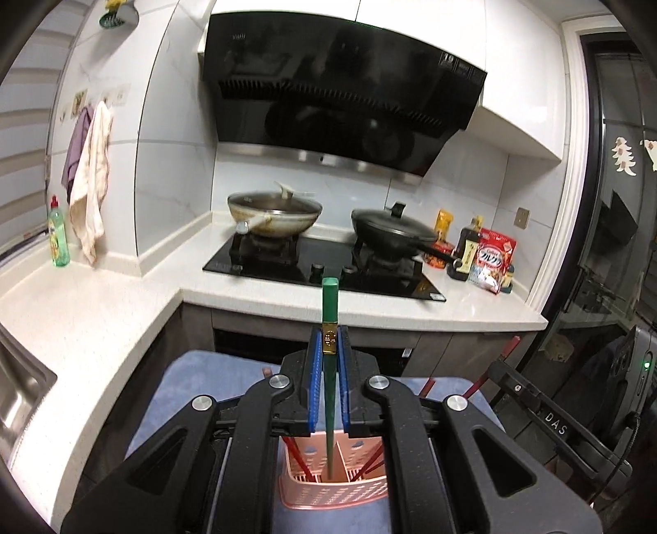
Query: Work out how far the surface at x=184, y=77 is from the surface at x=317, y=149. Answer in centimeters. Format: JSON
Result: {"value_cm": 58.2}
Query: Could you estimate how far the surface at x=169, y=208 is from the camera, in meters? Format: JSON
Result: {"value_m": 0.664}
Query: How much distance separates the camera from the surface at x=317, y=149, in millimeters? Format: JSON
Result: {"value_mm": 922}
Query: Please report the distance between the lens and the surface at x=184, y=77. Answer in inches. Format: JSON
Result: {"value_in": 19.3}
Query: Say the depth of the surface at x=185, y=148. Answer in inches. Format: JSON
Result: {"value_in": 26.3}
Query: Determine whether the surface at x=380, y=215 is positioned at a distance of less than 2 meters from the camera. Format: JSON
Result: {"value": true}
